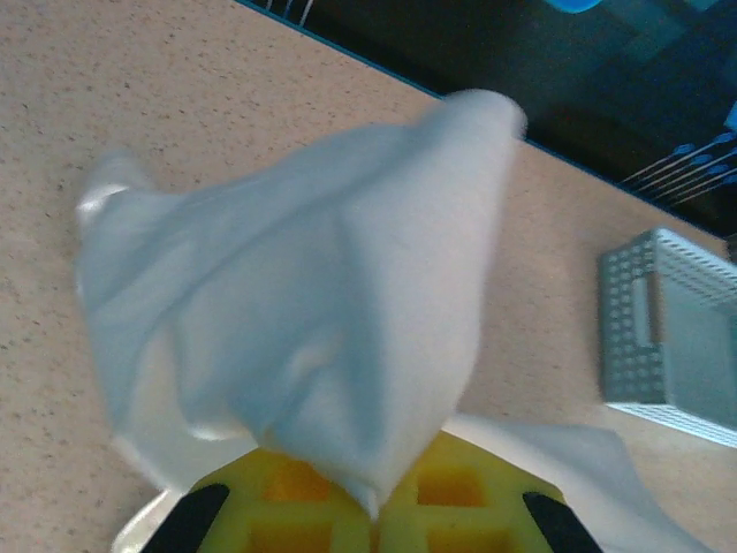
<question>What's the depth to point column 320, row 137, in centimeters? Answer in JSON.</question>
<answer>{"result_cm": 43.4}</answer>
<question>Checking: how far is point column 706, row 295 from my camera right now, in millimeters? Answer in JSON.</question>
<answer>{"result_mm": 617}</answer>
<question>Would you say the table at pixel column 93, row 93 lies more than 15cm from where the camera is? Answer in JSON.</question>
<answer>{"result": true}</answer>
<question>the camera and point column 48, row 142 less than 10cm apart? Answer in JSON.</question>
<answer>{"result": false}</answer>
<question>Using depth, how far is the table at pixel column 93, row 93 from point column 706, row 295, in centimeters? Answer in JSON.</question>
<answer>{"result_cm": 75.6}</answer>
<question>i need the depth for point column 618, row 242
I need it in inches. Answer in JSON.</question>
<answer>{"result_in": 23.7}</answer>
